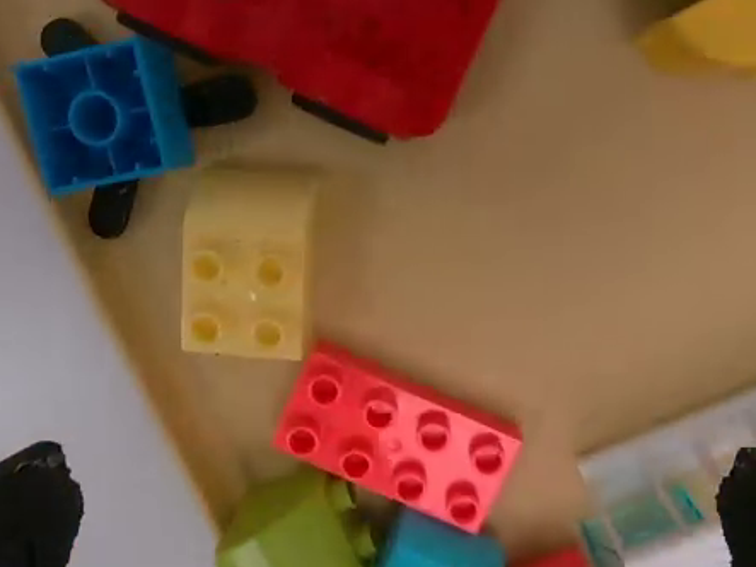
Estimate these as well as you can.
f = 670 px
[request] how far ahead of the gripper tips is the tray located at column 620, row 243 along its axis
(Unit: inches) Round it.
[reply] 4
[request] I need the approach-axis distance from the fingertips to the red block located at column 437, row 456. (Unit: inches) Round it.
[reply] 3
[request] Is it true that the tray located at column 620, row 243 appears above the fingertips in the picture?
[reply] Yes
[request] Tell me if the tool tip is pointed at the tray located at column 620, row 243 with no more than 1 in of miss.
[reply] No
